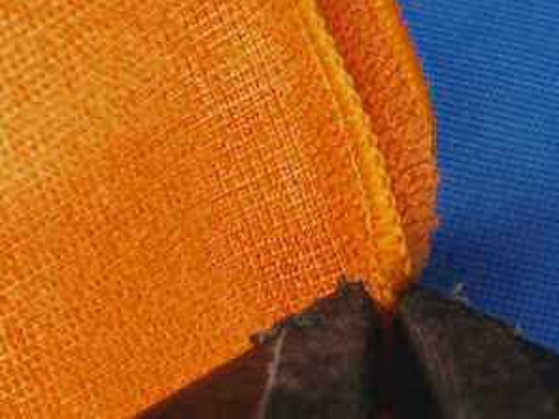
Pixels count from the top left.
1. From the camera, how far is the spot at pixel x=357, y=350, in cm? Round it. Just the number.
12
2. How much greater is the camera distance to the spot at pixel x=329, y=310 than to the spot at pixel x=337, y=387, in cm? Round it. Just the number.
3
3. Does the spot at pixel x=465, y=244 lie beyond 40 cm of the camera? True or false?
False.
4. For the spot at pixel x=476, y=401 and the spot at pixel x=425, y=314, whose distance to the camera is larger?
spot at pixel x=425, y=314
